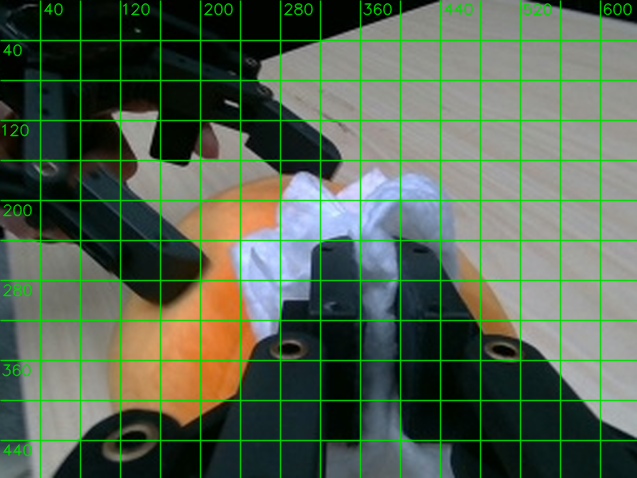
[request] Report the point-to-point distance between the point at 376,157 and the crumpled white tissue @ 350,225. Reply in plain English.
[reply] It comes to 0.258m.
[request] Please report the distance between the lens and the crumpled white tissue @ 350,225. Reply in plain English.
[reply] The camera is 0.098m from the crumpled white tissue @ 350,225.
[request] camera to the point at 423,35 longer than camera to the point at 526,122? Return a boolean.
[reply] True
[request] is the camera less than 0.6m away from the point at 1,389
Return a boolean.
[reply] False
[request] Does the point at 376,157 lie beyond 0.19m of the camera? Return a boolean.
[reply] True
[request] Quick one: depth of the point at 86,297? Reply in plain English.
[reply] Approximately 0.275m.
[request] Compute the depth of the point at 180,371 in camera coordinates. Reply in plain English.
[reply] Approximately 0.101m.
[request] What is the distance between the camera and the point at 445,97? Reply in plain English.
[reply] About 0.404m from the camera.
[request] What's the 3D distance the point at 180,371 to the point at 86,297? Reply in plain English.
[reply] About 0.205m apart.
